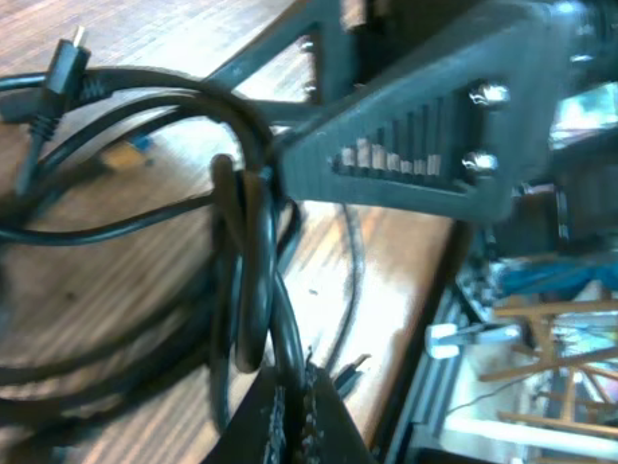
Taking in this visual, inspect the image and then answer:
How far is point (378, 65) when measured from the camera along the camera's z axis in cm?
19.6

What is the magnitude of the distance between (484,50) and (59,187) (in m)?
0.18

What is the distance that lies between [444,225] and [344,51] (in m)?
0.29

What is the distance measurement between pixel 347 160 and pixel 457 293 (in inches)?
11.99

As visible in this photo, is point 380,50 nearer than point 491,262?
Yes

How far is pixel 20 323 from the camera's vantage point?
0.18 m

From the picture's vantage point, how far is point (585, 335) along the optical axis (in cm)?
208.5

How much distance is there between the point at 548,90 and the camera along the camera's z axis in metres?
0.12

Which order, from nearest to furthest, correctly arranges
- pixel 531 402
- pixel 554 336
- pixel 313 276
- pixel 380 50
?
pixel 380 50 < pixel 313 276 < pixel 554 336 < pixel 531 402

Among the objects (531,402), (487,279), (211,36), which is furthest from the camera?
(531,402)

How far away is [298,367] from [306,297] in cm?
21.2

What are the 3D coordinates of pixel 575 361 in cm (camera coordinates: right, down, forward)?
(112.6, 54.5, 185.3)

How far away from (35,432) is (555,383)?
2.63 m

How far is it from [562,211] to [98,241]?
1.227 feet

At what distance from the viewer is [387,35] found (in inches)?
7.13

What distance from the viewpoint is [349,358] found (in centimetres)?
31.8

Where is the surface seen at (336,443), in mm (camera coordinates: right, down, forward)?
(4, 30, 62)

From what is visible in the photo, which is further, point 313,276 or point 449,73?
point 313,276

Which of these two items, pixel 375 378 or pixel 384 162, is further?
pixel 375 378

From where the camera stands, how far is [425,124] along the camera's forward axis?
12.9 centimetres

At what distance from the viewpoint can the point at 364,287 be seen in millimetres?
342

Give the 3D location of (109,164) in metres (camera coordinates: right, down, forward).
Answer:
(-0.099, -0.033, 0.212)

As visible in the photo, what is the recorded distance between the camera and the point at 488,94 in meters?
0.12
